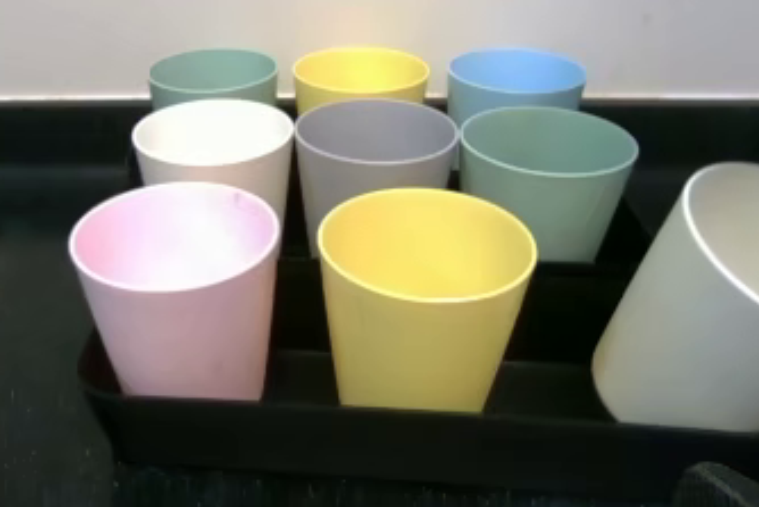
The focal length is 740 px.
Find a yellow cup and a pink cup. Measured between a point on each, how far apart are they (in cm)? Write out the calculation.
Yellow cup: at (428, 255), depth ≈ 30.2 cm
Pink cup: at (171, 246), depth ≈ 30.3 cm
Offset in the image plane ≈ 10.5 cm
Depth offset = 30.3 - 30.2 = 0.1 cm
Straight-line distance = √(offset in the image plane² + depth offset²) = √(10.5² + 0.1²) = 10.5 cm
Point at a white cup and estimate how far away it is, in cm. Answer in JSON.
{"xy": [753, 323], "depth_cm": 21.4}
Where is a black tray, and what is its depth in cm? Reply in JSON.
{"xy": [546, 442], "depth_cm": 26.6}
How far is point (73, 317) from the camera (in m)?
0.382
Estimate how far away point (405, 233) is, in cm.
30.0
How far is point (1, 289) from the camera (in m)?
0.406
